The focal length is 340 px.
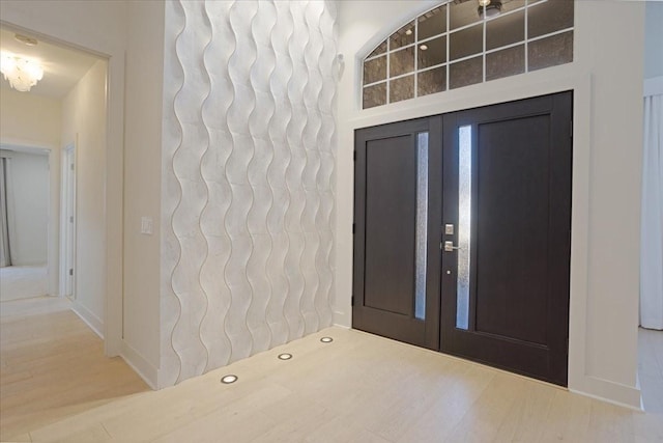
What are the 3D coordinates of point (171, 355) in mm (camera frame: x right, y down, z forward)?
(-1166, 974, 2441)

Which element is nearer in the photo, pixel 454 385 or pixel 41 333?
pixel 454 385

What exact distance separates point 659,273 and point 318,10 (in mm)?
4740

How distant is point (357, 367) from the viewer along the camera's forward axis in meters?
2.77

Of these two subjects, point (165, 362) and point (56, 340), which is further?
point (56, 340)

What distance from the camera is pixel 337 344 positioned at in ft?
10.7

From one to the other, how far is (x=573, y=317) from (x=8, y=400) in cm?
394

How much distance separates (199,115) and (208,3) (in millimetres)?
881

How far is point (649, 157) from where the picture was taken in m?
3.77

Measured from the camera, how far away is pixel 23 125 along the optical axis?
468 cm

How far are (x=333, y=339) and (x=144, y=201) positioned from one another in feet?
7.05

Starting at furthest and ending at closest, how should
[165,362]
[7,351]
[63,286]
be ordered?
1. [63,286]
2. [7,351]
3. [165,362]

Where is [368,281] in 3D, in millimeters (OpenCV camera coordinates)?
(397, 648, 3615)

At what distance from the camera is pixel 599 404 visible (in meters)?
2.26

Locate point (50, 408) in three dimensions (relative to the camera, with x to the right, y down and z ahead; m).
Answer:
(-1.80, 1.20, 2.15)

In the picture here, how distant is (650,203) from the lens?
12.4ft

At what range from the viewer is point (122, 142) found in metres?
2.95

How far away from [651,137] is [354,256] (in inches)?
142

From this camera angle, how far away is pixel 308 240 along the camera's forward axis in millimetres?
3496

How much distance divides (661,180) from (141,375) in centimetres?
551

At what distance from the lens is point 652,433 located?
195cm

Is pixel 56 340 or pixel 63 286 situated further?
pixel 63 286

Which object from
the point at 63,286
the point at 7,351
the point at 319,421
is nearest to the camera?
the point at 319,421
